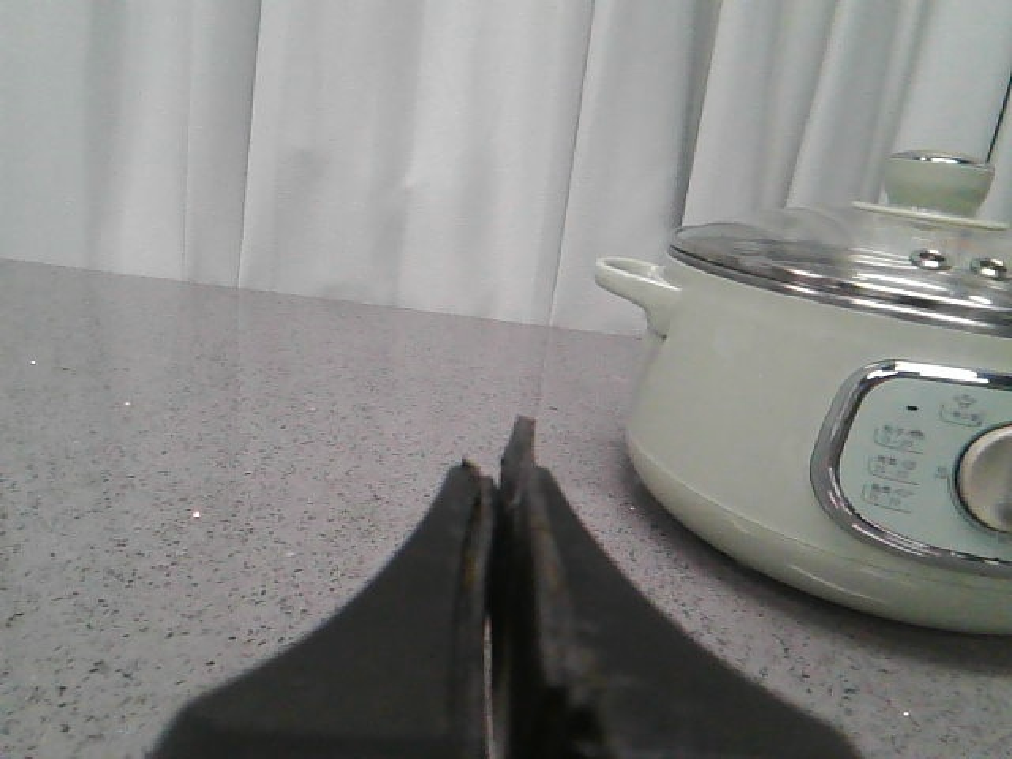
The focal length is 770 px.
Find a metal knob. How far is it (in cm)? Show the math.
Pixel: (985, 465)
Opposite edges: (984, 434), (984, 524)
Apparent size = 524 - 434 = 90 px
True size ≈ 3.2 cm
Distance from the camera = focal length * true size / apparent size = 770 * 3.2 / 90 = 27.4 cm
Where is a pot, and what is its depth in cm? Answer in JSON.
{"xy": [819, 418], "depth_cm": 30.2}
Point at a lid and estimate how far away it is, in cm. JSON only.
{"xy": [905, 261], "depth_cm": 31.0}
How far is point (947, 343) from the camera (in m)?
0.281
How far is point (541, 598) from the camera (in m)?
0.082
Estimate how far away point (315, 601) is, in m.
0.293
